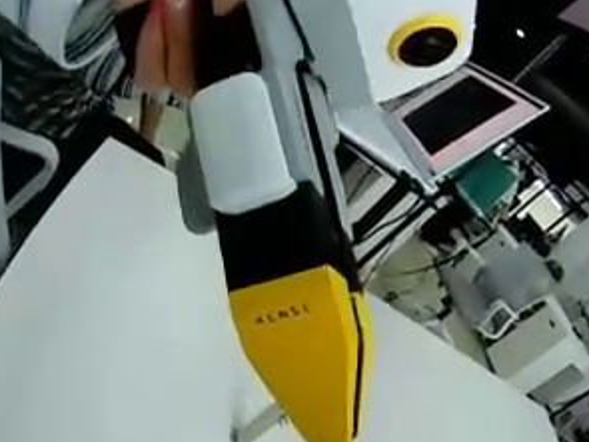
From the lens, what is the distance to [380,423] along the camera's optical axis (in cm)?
43.5

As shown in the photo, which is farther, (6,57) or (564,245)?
(564,245)

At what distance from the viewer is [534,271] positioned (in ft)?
8.228

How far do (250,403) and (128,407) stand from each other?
11.6 centimetres

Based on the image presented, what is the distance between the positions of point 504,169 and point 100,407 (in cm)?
188.6

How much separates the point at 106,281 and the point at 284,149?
0.295 meters

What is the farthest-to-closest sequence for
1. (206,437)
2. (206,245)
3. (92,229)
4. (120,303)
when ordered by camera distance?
(206,245)
(92,229)
(120,303)
(206,437)

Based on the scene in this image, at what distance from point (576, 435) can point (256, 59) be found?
4.560m

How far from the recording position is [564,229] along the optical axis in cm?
531.3

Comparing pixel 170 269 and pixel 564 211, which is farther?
pixel 564 211

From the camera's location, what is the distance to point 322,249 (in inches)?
3.85

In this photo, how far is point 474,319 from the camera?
2.284 m

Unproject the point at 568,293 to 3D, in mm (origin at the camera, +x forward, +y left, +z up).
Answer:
(4932, -3775, -822)

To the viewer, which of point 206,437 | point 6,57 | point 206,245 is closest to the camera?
point 206,437

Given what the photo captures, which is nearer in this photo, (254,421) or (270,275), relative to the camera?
(270,275)

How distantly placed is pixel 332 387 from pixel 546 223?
6.278m

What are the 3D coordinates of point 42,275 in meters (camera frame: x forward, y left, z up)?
(0.297, 0.203, -0.033)

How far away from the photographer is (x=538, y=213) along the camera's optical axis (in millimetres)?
5365

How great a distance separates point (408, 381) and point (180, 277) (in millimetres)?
350

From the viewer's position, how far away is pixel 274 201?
0.101m

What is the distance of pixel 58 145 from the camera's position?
768 millimetres

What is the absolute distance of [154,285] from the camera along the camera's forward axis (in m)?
0.376

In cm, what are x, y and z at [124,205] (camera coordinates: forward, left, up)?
(43.3, 18.2, 2.4)
